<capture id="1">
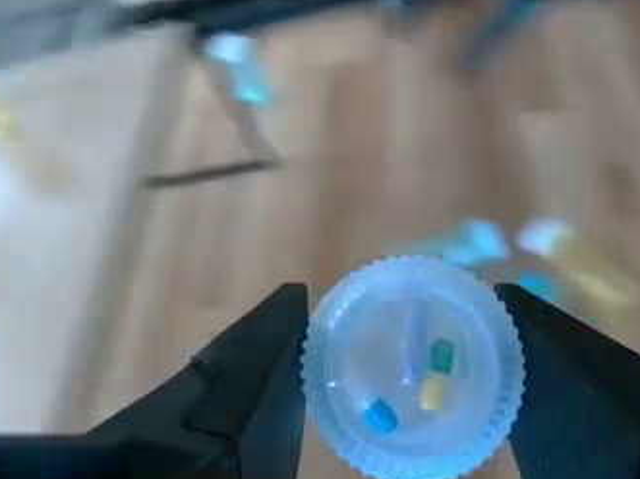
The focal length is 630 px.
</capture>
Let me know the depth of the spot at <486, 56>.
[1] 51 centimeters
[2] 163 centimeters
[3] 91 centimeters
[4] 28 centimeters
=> 1
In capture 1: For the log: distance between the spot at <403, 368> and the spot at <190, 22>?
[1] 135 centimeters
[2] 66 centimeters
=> 2
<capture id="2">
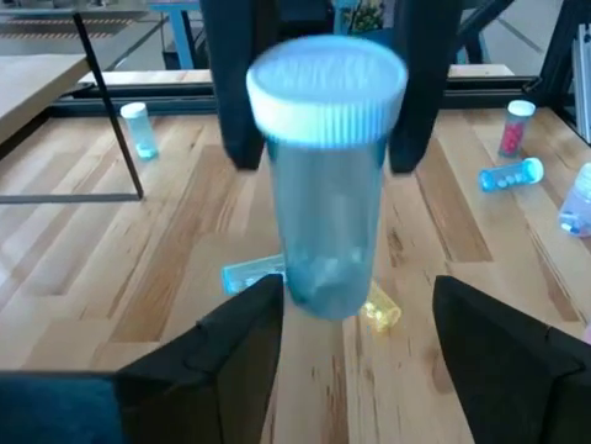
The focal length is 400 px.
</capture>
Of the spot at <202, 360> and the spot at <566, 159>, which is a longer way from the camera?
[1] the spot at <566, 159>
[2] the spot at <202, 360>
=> 1
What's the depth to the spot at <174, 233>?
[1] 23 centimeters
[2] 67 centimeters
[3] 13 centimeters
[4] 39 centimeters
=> 4
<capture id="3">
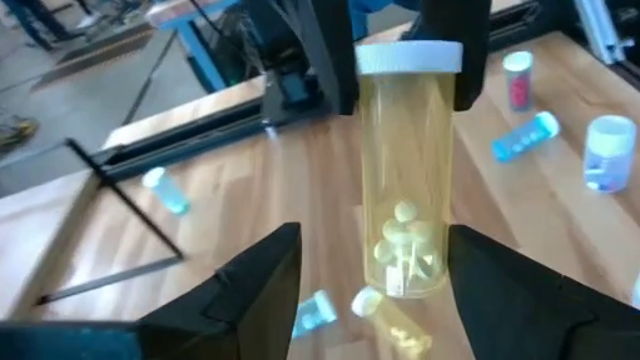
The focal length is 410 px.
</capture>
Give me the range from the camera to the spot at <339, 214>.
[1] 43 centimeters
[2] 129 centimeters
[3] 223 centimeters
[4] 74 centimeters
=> 1
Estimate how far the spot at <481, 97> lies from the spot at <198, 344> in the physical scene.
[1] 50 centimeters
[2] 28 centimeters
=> 1
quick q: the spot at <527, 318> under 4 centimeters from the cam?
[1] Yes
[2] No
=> 2
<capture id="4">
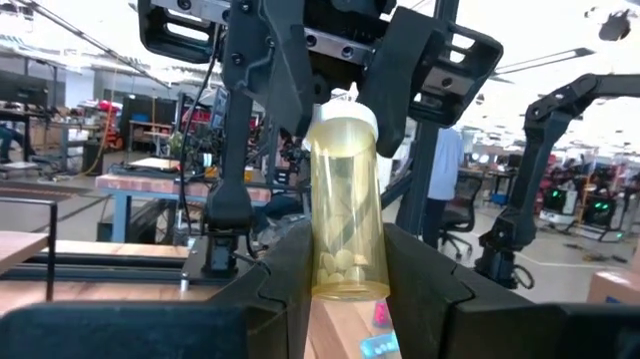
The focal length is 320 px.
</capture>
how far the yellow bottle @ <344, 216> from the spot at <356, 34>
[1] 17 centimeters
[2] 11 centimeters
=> 2
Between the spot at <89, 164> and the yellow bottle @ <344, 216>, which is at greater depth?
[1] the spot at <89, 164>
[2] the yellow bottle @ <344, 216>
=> 1
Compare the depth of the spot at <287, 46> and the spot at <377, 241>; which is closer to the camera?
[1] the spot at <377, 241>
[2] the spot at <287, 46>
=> 1
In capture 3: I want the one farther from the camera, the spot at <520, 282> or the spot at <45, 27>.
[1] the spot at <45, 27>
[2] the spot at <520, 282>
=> 1
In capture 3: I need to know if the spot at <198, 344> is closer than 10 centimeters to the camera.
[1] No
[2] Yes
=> 2
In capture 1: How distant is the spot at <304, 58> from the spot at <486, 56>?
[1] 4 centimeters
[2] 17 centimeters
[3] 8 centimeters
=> 2
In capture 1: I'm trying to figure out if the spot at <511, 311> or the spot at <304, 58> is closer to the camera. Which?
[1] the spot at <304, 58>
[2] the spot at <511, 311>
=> 2
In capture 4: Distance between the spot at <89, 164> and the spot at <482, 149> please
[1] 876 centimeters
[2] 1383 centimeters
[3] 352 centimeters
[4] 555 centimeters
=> 4
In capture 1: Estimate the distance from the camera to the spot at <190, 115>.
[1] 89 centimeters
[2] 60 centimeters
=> 2
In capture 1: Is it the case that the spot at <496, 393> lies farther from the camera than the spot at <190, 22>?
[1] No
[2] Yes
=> 1
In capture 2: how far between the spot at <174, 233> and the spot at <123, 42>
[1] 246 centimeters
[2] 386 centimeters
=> 2
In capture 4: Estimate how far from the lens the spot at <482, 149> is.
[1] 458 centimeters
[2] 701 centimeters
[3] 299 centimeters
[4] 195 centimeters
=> 1
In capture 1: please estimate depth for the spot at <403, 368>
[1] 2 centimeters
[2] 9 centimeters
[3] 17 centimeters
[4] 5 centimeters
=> 2
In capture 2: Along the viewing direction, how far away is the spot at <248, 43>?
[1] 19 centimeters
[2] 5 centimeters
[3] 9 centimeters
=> 3
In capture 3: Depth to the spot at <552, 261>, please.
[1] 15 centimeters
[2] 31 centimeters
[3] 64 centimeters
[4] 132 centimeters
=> 2
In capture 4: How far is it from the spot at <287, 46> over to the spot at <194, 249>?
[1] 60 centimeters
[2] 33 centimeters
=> 1
